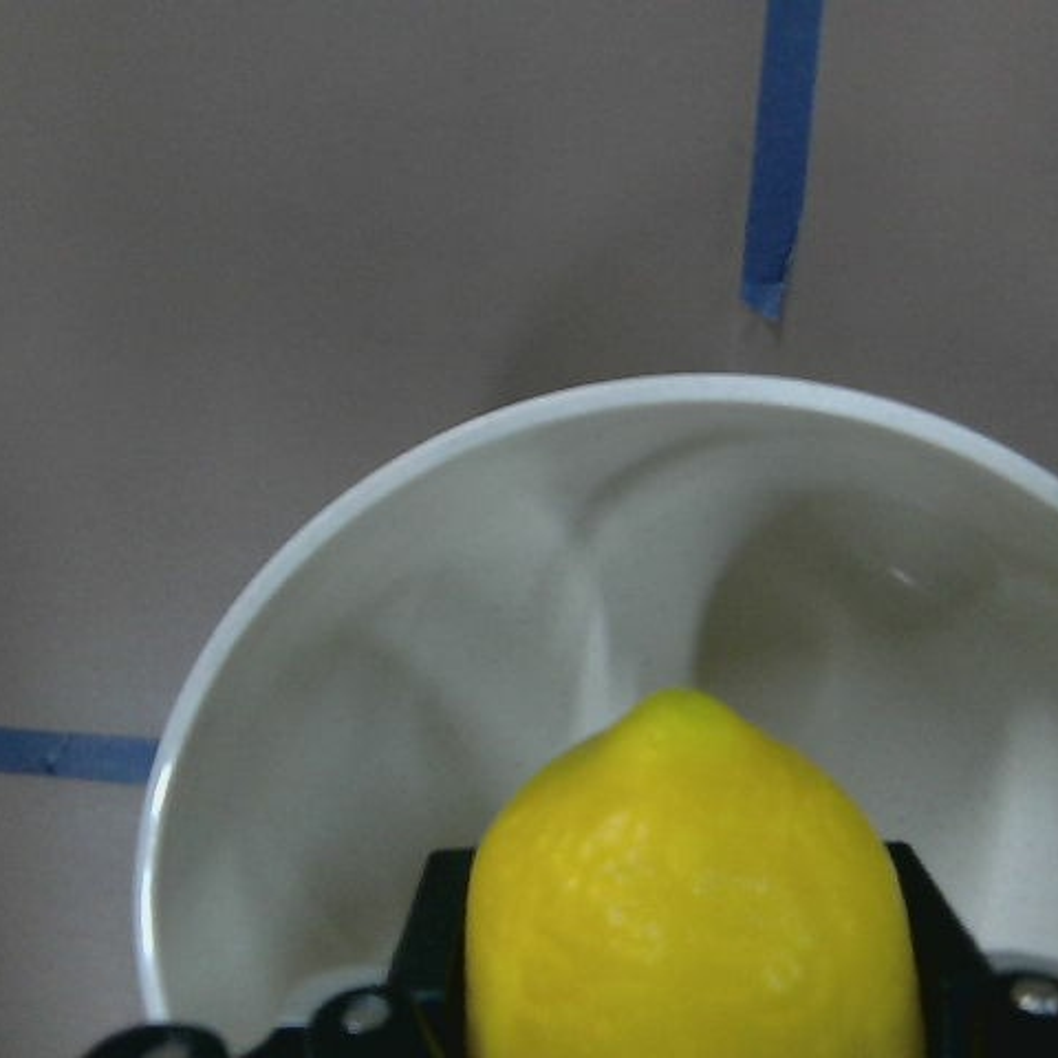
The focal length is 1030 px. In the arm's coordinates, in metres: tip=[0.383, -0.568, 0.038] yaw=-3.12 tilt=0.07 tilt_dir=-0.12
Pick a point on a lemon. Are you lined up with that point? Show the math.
Lemon: at (691, 880)
Going straight down, the gripper lands at: (666, 792)
Gap right in the picture ~ 0.003 m
Gap up in the picture ~ 0.021 m, ignoring height (the point only appears below the landing spot because of the viewpoint)
Picture right, in the arm's axes = (cos(yaw), sin(yaw)) = (cos(-3.12), sin(-3.12)) = (-1.000, -0.022)
Picture up, in the arm's axes = (-sin(yaw), cos(yaw)) = (0.022, -1.000)
Move = gap right * picture right + gap up * picture up = 0.003 * (-1.000, -0.022) + 0.021 * (0.022, -1.000) = (-0.003, -0.021) m
Target = tip + move = (0.383, -0.568) + (-0.003, -0.021) = (0.380, -0.589) m
Distance to move = sqrt((-0.003)**2 + (-0.021)**2) = 0.021 m
Lined up (within 0.02 m)? 0.021 >= 0.02, so no
